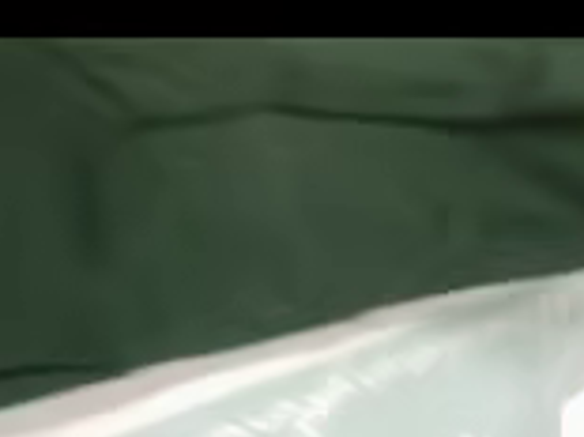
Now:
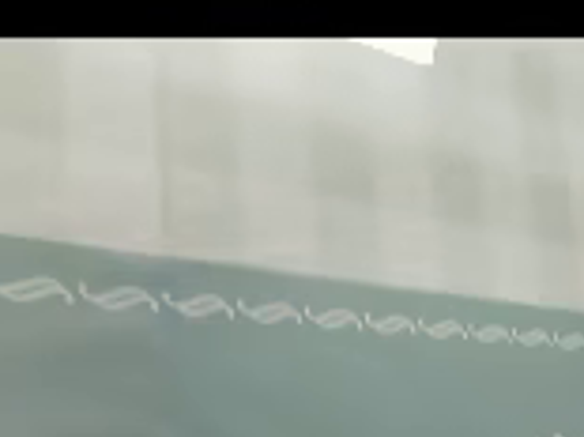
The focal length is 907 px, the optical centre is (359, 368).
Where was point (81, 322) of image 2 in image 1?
out of view
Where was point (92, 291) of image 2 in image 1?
out of view
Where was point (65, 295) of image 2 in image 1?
out of view
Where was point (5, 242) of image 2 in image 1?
out of view
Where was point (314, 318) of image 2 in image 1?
out of view
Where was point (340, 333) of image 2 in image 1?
out of view
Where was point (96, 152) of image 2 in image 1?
out of view
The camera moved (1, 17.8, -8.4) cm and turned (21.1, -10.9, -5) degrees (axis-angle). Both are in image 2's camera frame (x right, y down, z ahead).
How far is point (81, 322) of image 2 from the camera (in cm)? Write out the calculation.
Match in image 1: out of view, so can't triangulate
Depth by eye: about 33.6 cm
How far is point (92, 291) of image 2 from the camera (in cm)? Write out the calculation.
Match in image 1: out of view, so can't triangulate
Depth by eye: about 34.1 cm
